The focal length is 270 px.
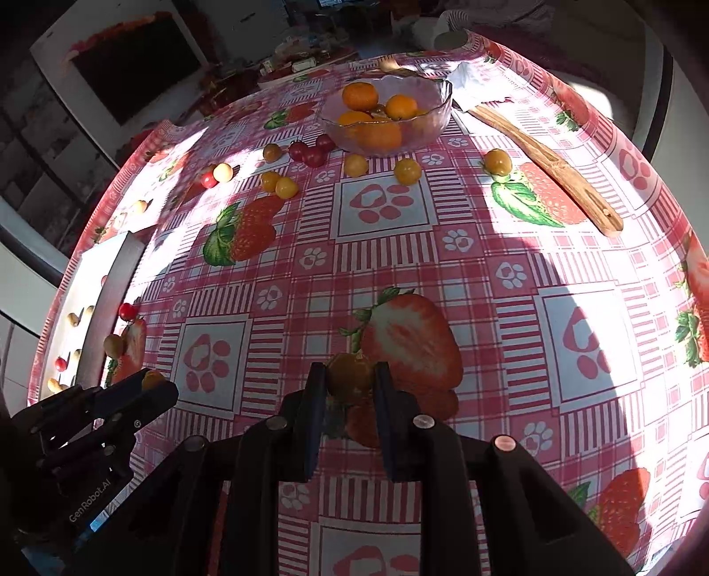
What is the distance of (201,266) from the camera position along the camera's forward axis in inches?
8.69

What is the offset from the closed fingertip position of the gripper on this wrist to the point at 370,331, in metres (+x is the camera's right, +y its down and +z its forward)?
(0.012, -0.020, 0.022)

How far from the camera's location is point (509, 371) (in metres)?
0.120

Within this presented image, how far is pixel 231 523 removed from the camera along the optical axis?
0.037m

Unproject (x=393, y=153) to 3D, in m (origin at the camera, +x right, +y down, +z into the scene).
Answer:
(0.038, -0.125, 0.203)

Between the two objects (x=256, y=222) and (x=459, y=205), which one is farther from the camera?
(x=256, y=222)

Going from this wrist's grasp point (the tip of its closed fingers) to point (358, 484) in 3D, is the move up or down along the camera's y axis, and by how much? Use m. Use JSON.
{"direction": "down", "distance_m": 0.054}

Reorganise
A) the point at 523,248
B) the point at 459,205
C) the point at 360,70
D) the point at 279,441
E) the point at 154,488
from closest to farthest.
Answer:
the point at 154,488, the point at 279,441, the point at 523,248, the point at 459,205, the point at 360,70

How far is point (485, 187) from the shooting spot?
0.576ft

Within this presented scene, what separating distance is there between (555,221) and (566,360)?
0.100m

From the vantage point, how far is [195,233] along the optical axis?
251 millimetres

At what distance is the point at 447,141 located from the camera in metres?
0.213

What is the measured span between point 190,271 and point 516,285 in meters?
0.260

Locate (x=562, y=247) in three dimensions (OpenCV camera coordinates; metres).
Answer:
(0.143, -0.036, 0.137)

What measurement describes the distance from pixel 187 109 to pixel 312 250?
10.799 ft

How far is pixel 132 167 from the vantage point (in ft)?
1.375

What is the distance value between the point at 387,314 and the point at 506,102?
1.047ft

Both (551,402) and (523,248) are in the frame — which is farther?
(523,248)

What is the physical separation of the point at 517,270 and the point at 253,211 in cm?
22.3

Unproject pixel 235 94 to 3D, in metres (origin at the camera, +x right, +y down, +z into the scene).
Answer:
(-1.371, -2.552, 2.400)

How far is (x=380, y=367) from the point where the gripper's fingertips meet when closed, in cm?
2.8

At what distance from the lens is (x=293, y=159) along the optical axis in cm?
25.0

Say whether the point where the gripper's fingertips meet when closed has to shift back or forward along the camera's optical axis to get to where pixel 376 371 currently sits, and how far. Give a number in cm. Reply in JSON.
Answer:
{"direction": "back", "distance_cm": 2.3}

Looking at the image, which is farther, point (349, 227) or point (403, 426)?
point (349, 227)

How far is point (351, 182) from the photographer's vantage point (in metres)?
0.214

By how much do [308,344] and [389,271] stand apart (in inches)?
2.58

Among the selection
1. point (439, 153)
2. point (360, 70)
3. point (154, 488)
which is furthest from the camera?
point (360, 70)
